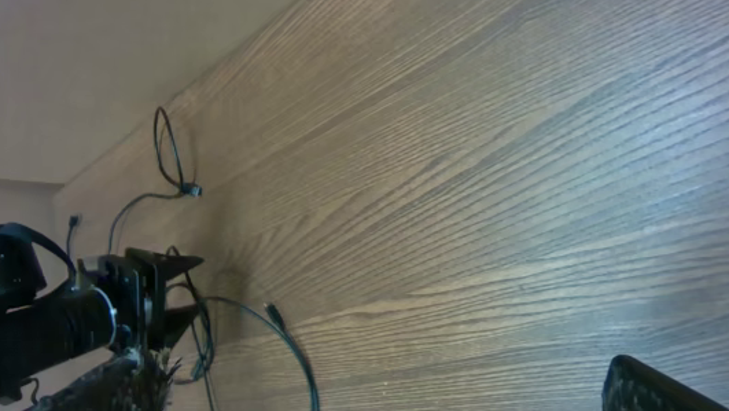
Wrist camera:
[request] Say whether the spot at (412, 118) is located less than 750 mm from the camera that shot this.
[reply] yep
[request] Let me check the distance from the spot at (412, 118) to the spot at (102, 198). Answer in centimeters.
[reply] It comes to 64.1 cm.
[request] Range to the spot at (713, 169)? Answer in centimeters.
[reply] Around 30.8 cm.
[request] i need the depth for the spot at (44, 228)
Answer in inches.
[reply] That's 36.1 in.
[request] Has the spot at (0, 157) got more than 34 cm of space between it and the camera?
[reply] yep
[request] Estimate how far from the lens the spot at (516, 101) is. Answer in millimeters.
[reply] 393 mm from the camera.
